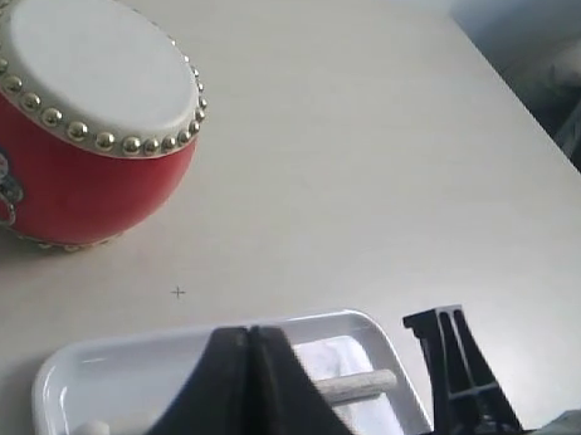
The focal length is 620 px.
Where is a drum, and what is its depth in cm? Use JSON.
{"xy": [76, 103], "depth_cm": 29.7}
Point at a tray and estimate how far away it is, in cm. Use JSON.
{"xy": [108, 379], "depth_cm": 33.6}
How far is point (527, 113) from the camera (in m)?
0.94
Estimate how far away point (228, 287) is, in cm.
42.2
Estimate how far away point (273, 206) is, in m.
0.50
